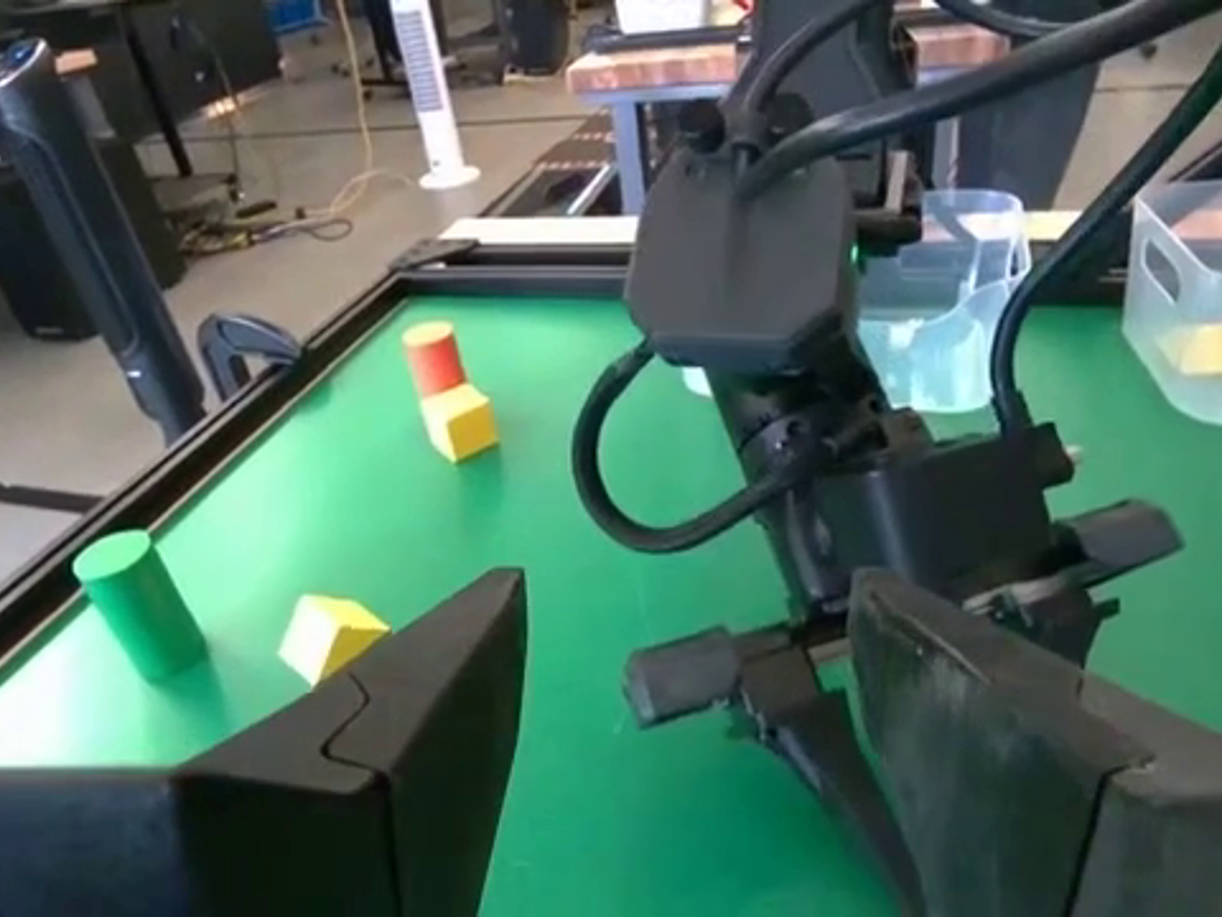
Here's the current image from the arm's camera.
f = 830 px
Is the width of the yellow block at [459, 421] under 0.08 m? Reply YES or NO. YES.
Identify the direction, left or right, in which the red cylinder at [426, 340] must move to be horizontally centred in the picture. Right.
